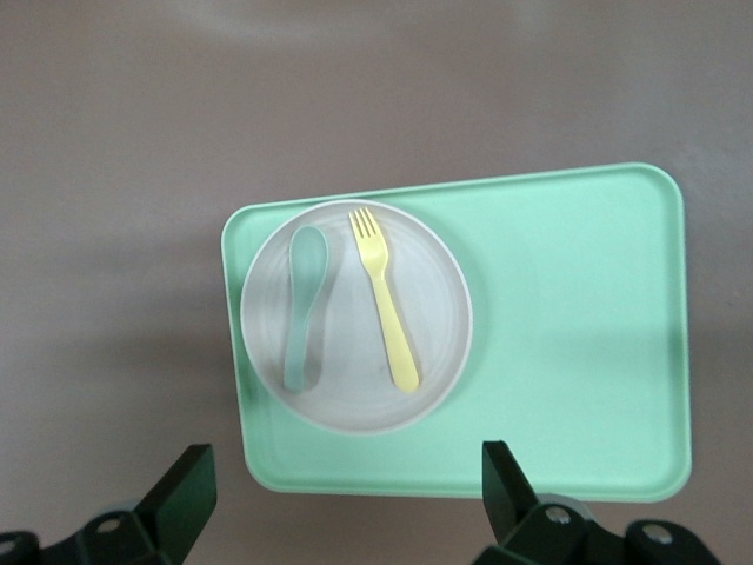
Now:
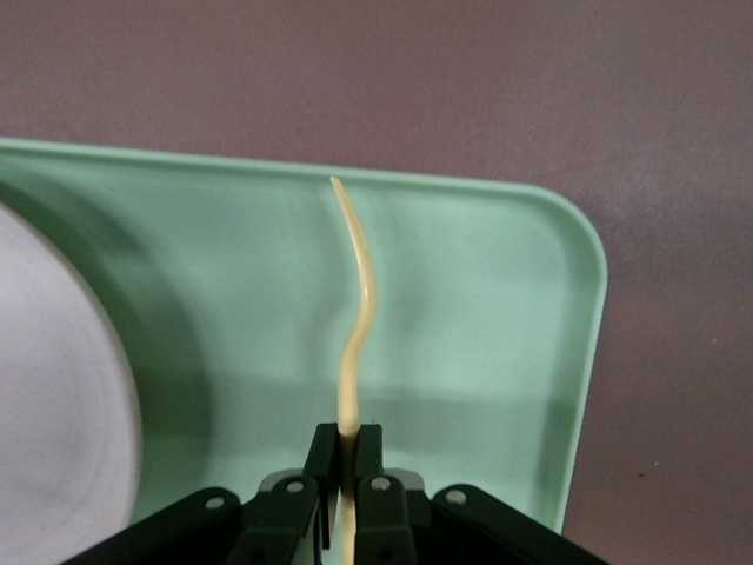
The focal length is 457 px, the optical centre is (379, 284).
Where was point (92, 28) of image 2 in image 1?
[419, 136]
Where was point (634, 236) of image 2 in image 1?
[694, 177]
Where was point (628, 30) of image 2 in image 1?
[668, 83]
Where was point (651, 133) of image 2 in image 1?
[691, 127]
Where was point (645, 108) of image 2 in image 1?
[685, 116]
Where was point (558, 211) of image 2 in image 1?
[650, 172]
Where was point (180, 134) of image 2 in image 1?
[462, 173]
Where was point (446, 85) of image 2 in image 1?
[583, 127]
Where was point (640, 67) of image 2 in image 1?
[678, 98]
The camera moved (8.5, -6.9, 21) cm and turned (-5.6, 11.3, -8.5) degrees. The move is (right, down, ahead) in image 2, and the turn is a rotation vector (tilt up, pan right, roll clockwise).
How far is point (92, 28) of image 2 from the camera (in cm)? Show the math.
Match in image 1: (419, 136)
Lens distortion: small
With the camera's turn undone = (419, 136) rotated by (5.6, -11.3, 8.5) degrees = (354, 87)
Parallax in x = 354 − 92 = 262 px
Pixels from centre = 354 − 379 = -25 px
Depth = (focal length × move right − pixels from centre × move ahead) ÷ parallax = (457 × 8.5 − (-25) × 21) ÷ 262 = (3884.5 − (-525)) ÷ 262 = 4409.5 ÷ 262 = 16.8 cm
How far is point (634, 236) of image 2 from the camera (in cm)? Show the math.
Match in image 1: (694, 177)
Lens distortion: small
With the camera's turn undone = (694, 177) rotated by (5.6, -11.3, 8.5) degrees = (595, 181)
Parallax in y = 181 − 236 = -55 px
Pixels from centre = 181 − 284 = -103 px
Depth = (focal length × move down − pixels from centre × move ahead) ÷ parallax = (457 × (-6.9) − (-103) × 21) ÷ (-55) = (-3153.3 − (-2163)) ÷ (-55) = -990.3 ÷ (-55) = 18.0 cm
